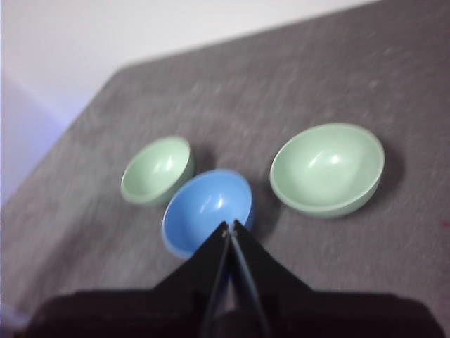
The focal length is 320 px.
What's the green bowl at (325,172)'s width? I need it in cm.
12.8cm.
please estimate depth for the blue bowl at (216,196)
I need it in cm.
49.3cm.
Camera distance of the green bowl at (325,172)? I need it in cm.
43.4cm.
